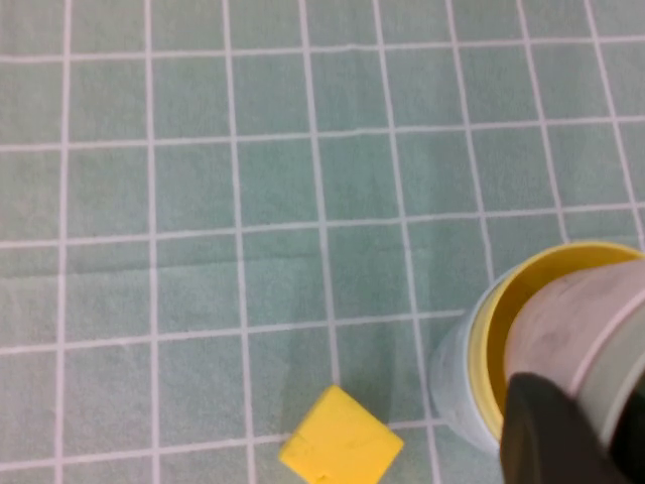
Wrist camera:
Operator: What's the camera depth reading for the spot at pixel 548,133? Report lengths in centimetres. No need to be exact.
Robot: 34 cm.
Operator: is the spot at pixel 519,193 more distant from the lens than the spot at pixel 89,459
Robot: Yes.
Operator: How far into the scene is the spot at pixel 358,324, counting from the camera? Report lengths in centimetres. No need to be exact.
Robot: 30 cm.
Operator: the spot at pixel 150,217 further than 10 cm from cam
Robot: Yes.
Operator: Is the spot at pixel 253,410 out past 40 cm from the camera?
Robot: No.
